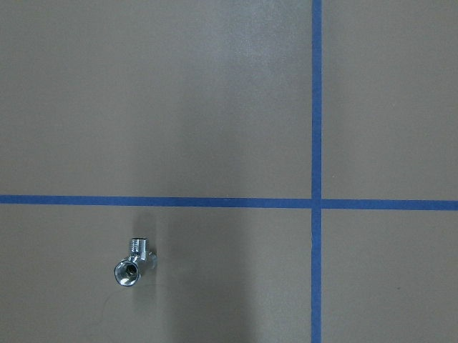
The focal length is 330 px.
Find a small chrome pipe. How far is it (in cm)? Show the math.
Pixel: (142, 260)
Edges: (124, 285), (148, 244)
Apparent size = sqrt((148 - 124)^2 + (285 - 244)^2) = 48 px
Real size: about 4.5 cm
Distance from the camera = focal length * real size / apparent size = 330 * 4.5 / 48 = 30.9 cm
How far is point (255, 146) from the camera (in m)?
0.358
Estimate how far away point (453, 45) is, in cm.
34.5
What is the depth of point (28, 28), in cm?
38.7
